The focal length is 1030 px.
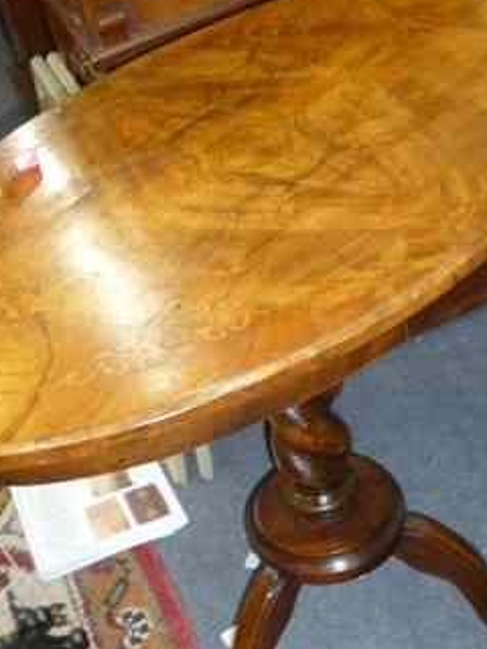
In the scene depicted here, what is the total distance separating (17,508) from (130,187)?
110 centimetres

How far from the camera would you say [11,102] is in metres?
3.38

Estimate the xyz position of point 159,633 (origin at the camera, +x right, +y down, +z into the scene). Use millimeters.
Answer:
(-148, 545, 1798)

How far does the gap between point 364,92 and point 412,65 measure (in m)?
0.07

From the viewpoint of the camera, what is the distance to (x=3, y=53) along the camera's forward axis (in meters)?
3.65

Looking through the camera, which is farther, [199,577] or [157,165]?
[199,577]

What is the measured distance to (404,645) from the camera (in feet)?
5.55

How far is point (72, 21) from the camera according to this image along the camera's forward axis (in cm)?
170

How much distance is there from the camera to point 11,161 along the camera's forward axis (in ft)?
4.23

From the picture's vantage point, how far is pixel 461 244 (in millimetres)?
975

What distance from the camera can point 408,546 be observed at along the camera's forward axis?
1.49 m

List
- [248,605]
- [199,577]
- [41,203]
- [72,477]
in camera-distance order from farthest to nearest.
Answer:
[199,577] → [248,605] → [41,203] → [72,477]

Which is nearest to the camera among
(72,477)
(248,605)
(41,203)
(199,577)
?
(72,477)

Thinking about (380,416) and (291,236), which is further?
(380,416)

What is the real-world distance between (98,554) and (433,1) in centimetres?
115

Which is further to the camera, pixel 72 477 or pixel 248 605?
pixel 248 605

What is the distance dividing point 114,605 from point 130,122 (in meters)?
0.96

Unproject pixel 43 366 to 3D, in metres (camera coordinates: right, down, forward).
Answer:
(-0.19, 0.04, 0.97)

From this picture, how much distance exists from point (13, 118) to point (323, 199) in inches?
95.3

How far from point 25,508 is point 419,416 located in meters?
0.80

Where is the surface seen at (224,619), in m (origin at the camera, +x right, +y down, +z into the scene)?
(-0.03, 0.52, 1.80)

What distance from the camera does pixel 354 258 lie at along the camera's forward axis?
0.99m

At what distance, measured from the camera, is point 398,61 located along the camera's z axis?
4.05 feet
